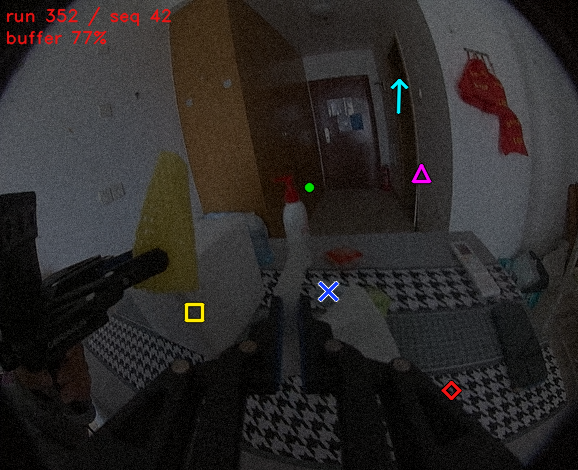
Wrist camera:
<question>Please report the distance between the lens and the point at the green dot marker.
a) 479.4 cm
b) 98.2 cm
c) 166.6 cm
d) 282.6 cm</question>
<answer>d) 282.6 cm</answer>
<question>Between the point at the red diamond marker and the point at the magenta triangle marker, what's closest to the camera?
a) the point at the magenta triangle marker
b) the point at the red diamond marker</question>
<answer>b) the point at the red diamond marker</answer>
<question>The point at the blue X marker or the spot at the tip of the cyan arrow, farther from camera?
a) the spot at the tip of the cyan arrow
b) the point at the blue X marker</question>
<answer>a) the spot at the tip of the cyan arrow</answer>
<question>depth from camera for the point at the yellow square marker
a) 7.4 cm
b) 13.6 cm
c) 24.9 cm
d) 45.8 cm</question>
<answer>c) 24.9 cm</answer>
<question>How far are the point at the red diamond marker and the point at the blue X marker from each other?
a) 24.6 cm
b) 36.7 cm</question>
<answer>a) 24.6 cm</answer>
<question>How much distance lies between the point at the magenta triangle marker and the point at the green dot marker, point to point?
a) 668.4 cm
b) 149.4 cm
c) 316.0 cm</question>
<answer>b) 149.4 cm</answer>
